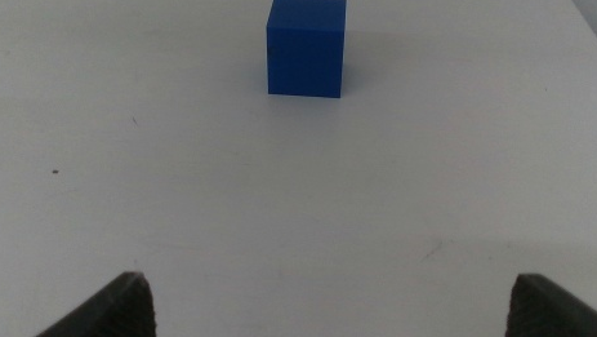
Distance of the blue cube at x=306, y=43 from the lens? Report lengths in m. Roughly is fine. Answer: The blue cube at x=306, y=43 lies at roughly 0.38 m from the camera.
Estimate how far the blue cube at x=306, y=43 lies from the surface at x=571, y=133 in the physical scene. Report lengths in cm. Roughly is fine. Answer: A string stretched from the surface at x=571, y=133 to the blue cube at x=306, y=43 would measure 19 cm.
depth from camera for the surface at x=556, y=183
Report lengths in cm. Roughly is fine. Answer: The estimated depth of the surface at x=556, y=183 from the camera is 35 cm.
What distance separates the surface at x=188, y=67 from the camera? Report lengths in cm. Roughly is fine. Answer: From where the picture was taken, the surface at x=188, y=67 is about 44 cm away.
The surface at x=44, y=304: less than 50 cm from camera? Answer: yep
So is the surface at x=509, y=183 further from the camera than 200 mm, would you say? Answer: yep
